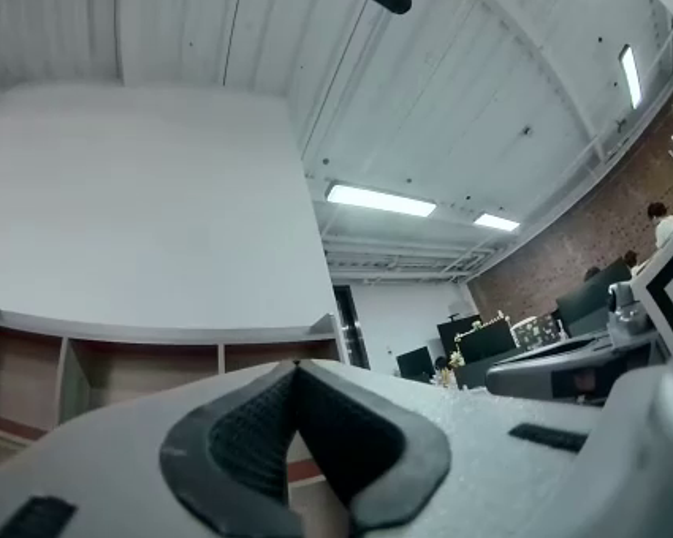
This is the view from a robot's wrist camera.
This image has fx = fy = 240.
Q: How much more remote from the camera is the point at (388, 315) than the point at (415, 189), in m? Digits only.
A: 1.61
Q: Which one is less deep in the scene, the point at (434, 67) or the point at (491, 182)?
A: point at (434, 67)
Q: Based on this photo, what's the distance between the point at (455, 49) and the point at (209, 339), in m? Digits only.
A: 2.35
